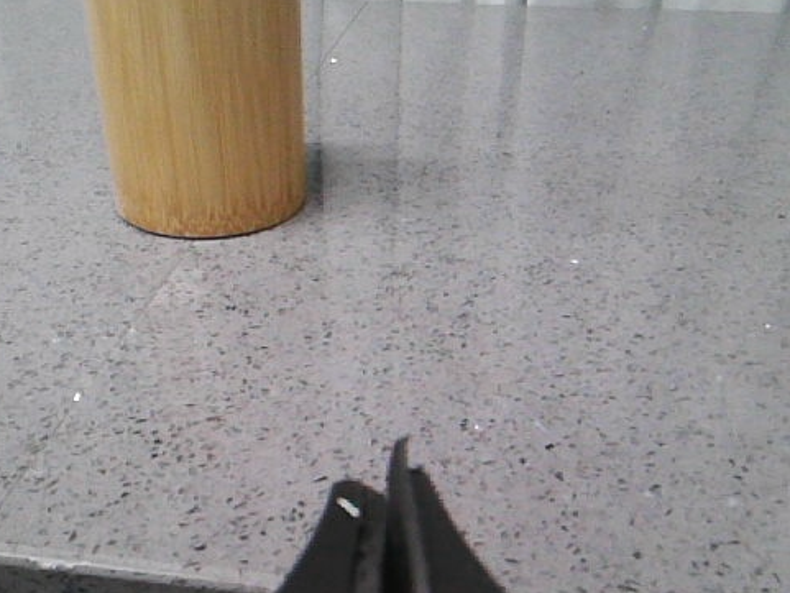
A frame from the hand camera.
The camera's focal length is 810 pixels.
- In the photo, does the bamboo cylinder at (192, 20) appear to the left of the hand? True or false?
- true
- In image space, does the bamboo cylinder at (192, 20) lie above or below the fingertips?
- above
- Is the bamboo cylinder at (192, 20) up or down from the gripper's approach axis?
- up
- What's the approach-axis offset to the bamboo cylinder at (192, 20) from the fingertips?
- around 19.9 cm
